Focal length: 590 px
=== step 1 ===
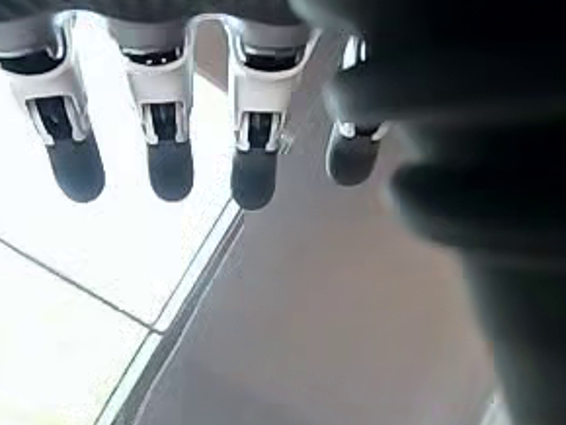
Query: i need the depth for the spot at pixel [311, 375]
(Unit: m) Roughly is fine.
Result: Close to 1.92m.
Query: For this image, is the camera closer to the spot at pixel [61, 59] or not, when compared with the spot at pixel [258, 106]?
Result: Yes.
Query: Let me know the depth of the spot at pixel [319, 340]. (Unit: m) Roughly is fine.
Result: Roughly 1.93m from the viewpoint.
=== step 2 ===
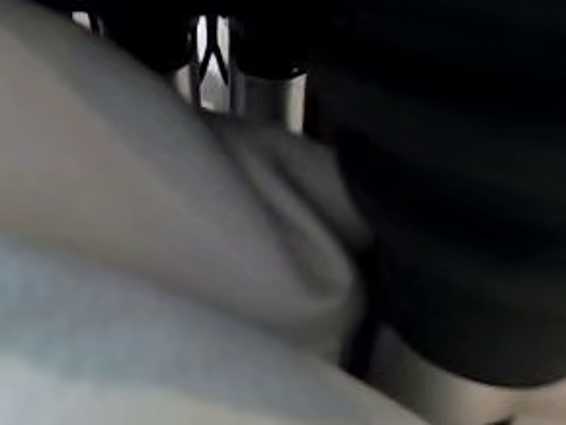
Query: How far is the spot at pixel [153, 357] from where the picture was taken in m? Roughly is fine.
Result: 0.07m or so.
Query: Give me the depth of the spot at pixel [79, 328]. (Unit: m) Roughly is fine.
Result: Around 0.07m.
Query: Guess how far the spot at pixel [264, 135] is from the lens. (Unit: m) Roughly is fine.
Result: About 0.08m.
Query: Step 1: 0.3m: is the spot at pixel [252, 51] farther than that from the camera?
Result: No.
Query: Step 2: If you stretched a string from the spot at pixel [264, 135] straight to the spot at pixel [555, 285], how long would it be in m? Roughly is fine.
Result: About 0.04m, straight-line.
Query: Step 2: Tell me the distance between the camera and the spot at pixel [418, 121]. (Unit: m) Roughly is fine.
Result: It's 0.06m away.
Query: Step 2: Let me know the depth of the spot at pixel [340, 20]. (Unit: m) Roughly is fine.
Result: Depth: 0.06m.
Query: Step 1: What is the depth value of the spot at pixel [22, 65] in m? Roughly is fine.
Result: That's 0.12m.
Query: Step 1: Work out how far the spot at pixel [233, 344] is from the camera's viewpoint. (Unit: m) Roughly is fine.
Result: Roughly 1.83m from the viewpoint.
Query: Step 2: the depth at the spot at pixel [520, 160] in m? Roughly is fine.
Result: It's 0.06m away.
